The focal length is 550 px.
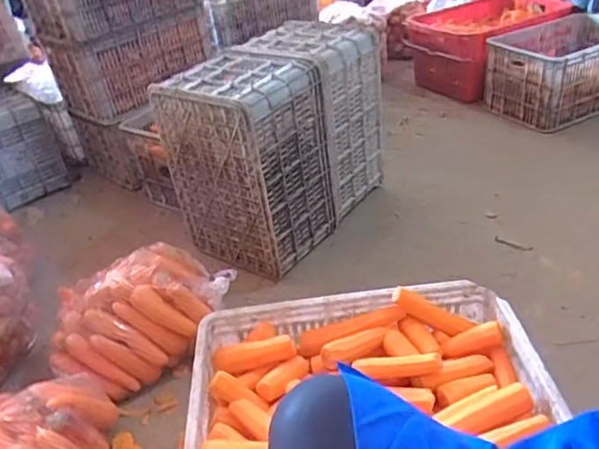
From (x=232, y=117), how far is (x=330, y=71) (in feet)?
1.34

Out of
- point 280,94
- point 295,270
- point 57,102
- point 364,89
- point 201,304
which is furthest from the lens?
point 57,102

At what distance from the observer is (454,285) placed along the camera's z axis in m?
0.96

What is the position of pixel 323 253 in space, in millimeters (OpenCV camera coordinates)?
(69, 83, 1594)

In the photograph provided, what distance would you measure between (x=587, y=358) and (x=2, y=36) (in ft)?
7.86

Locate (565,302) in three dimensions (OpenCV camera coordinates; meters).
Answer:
(0.611, 0.180, 1.260)

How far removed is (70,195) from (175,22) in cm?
78.9

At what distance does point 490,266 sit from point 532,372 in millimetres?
647

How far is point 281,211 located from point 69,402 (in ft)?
2.21

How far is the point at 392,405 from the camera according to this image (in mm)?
511

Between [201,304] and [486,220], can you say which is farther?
[486,220]

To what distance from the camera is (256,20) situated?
2520 mm

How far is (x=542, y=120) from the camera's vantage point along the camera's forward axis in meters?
2.00

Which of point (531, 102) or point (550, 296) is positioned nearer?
point (550, 296)

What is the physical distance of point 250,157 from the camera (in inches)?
50.98

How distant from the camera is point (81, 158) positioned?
2321 millimetres

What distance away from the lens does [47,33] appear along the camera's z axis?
1864mm

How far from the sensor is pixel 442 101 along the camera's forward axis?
8.145 ft

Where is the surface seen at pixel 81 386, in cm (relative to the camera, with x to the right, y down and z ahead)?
(-42.4, 31.6, 106.9)

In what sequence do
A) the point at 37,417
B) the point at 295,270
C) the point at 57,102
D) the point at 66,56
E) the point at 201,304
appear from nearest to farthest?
the point at 37,417 < the point at 201,304 < the point at 295,270 < the point at 66,56 < the point at 57,102

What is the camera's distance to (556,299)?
4.180 ft

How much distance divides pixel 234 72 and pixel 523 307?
0.93m

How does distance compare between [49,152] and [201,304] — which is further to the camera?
[49,152]
